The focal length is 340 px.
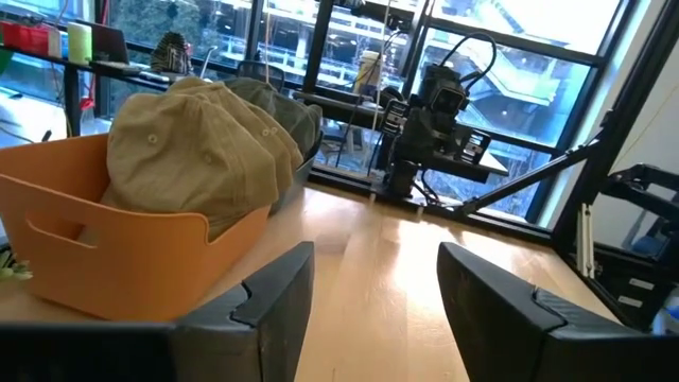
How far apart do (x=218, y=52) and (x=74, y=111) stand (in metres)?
1.367

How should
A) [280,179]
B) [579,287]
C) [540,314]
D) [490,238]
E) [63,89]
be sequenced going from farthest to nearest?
[63,89], [490,238], [579,287], [280,179], [540,314]

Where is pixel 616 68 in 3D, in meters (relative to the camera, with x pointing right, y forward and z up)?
(2.084, 2.584, 0.964)

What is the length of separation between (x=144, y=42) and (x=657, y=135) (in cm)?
442.8

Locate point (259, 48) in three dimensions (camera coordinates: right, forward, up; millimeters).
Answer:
(-806, 3314, 1423)

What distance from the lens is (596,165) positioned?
0.663 meters

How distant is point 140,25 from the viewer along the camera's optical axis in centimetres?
341.2

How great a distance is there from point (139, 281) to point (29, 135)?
3.499 m

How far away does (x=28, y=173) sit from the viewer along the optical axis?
31.1 centimetres

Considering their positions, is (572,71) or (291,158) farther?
(572,71)

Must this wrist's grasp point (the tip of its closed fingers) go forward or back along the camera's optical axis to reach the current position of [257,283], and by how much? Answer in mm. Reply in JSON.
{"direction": "back", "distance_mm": 36}

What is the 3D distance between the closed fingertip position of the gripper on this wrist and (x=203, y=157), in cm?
24.8

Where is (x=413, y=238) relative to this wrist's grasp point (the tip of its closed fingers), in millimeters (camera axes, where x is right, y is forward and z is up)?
(118, 514, -59)

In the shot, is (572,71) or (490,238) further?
(572,71)

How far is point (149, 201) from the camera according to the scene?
0.983 ft

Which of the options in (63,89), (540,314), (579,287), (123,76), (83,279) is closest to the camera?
(540,314)

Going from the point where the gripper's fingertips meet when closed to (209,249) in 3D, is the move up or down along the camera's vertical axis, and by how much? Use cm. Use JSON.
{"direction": "down", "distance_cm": 3.0}

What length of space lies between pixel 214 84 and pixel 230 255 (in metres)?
0.190

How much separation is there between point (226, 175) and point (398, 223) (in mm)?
422

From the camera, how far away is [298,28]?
10.473 ft

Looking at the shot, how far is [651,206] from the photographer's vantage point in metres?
0.682

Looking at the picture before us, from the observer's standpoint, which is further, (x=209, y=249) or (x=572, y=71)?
(x=572, y=71)

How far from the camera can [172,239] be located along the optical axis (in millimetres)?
262

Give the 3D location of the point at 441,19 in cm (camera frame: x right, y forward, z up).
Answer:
(87.9, 302.5, 155.5)

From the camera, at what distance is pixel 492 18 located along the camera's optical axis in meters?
2.916

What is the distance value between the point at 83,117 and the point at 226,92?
333.2 centimetres

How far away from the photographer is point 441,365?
347mm
